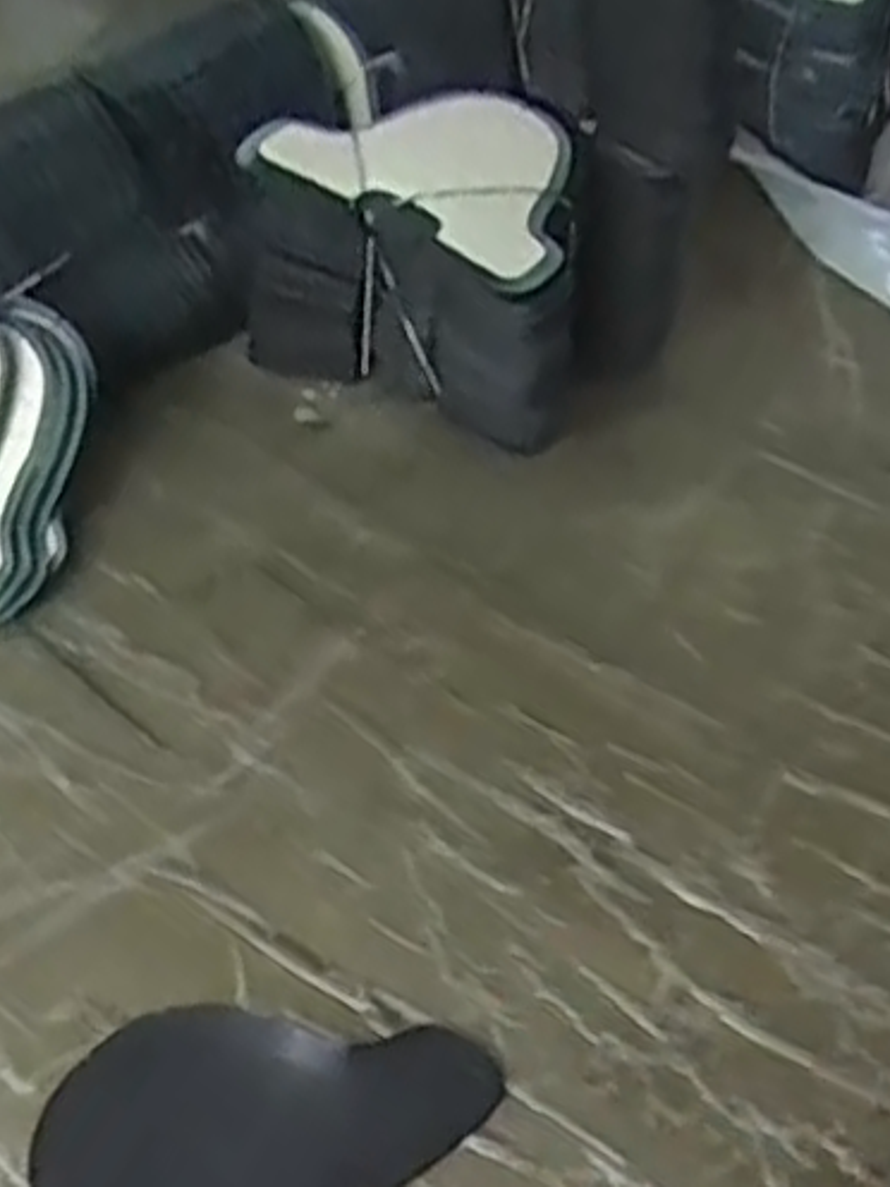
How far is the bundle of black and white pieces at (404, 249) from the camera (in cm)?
54.9
